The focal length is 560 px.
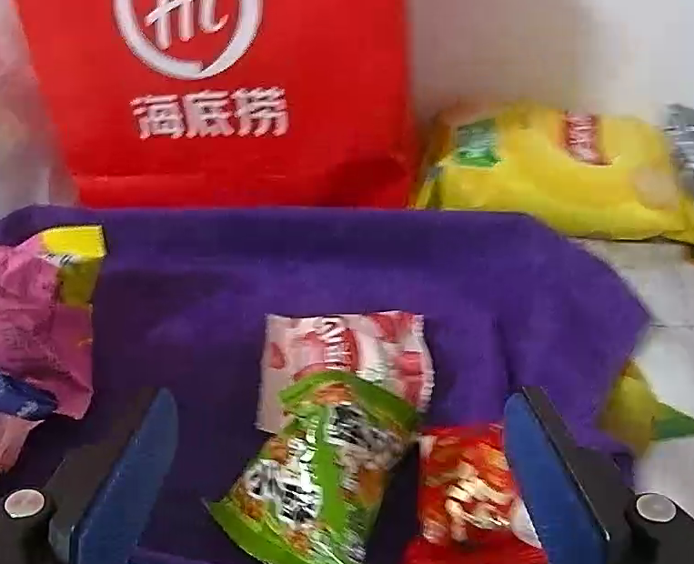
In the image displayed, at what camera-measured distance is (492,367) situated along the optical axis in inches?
9.65

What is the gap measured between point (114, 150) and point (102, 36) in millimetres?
75

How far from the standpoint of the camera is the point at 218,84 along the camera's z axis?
282 mm

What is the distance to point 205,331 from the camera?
28.7 centimetres

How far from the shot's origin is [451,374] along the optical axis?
0.249 m

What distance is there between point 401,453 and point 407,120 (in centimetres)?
17.3

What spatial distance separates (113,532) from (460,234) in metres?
0.243

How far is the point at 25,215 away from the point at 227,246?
0.487 feet

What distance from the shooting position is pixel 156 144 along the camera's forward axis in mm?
314

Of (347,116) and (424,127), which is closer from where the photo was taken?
(347,116)

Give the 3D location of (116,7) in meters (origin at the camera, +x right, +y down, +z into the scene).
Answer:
(-0.125, -0.147, 0.259)

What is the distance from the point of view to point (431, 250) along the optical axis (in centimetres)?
29.7

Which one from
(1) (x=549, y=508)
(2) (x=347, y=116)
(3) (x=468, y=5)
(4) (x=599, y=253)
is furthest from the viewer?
(3) (x=468, y=5)

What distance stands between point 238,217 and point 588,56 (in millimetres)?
269

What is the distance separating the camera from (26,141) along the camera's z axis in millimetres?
341

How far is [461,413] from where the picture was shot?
23.0 centimetres

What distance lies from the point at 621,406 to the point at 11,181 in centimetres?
39.4

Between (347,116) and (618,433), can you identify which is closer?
(618,433)

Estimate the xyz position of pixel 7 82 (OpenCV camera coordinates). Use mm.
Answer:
(-241, -138, 326)

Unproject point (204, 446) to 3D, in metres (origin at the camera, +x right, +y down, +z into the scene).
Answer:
(-0.061, 0.071, 0.229)

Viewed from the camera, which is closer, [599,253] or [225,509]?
[225,509]

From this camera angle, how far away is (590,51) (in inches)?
13.79

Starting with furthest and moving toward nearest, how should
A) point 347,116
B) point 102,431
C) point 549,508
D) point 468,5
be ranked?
1. point 468,5
2. point 347,116
3. point 102,431
4. point 549,508
